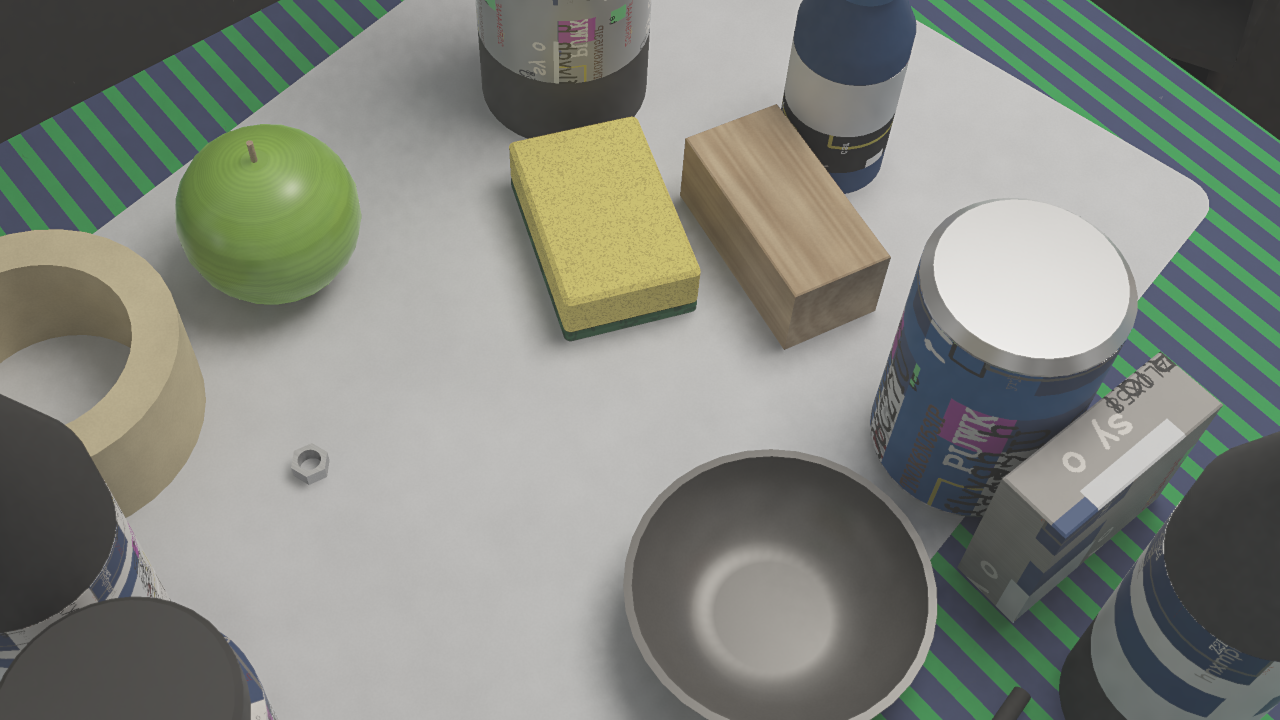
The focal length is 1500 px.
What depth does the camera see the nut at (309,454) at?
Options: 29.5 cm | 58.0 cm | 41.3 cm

58.0 cm

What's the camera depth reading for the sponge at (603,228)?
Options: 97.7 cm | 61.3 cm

61.3 cm

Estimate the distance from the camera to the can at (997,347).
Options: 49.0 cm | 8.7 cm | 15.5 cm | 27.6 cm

49.0 cm

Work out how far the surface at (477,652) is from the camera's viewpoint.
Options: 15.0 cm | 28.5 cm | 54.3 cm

54.3 cm

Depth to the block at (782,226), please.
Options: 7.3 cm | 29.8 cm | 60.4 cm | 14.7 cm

60.4 cm

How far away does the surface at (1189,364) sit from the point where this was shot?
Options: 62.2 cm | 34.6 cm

62.2 cm

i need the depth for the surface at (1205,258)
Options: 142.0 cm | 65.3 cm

65.3 cm

